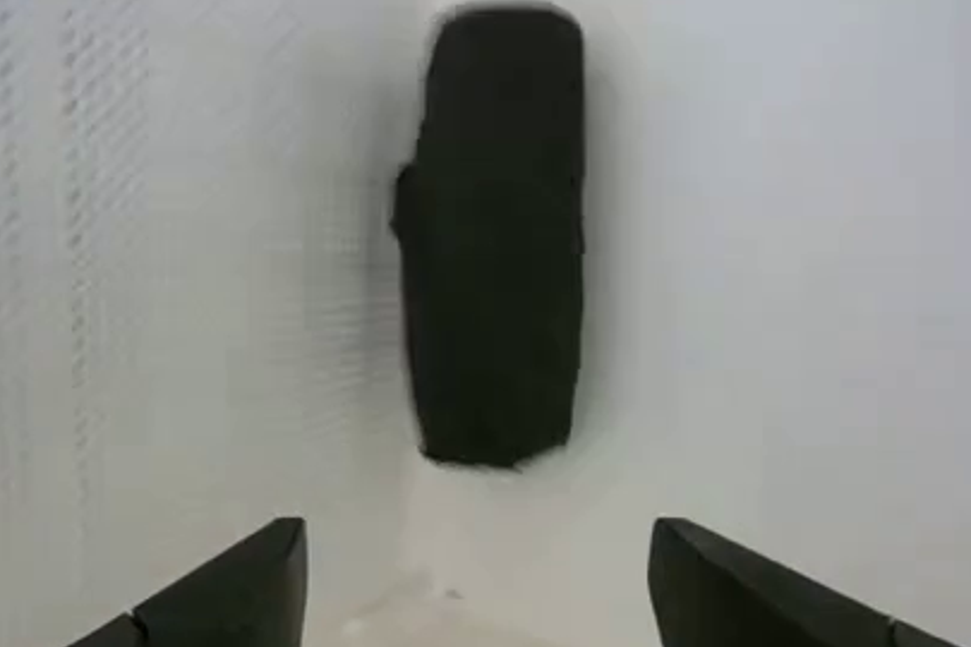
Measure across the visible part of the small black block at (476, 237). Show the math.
Real size ≈ 4.6 cm
Opposite edges: (396, 237), (583, 237)
Size in pixels = 583 - 396 = 187 px
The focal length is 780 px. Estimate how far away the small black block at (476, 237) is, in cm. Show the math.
Distance = focal length · real size / size in pixels = 780 · 4.6 / 187 = 19.2 cm
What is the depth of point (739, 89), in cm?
18.4
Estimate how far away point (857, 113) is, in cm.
17.3
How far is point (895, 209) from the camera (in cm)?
17.3
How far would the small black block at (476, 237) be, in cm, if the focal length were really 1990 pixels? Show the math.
Distance = focal length · real size / size in pixels = 1990 · 4.6 / 187 = 49.0 cm
